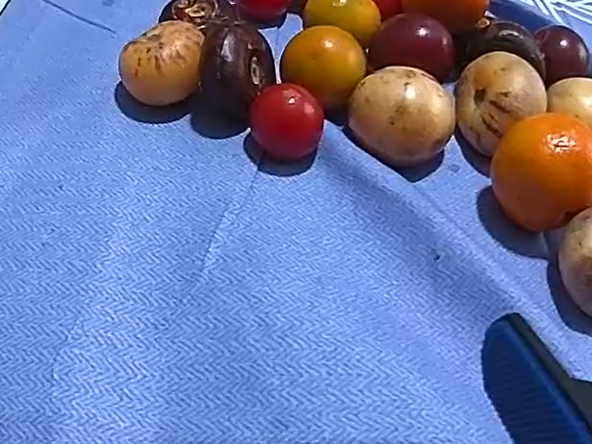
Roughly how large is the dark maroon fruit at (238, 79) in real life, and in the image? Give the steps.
Real span: about 4.1 cm
Endpoints: (238, 23), (238, 118)
Span in pixels = 118 - 23 = 95 px
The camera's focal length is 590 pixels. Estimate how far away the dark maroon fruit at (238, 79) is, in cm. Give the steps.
Distance = focal length * real span / span in pixels = 590 * 4.1 / 95 = 25.5 cm
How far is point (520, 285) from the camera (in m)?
0.198
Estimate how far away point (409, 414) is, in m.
0.158
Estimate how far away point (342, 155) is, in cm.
23.8
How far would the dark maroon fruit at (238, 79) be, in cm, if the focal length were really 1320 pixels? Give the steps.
Distance = focal length * real span / span in pixels = 1320 * 4.1 / 95 = 57.0 cm
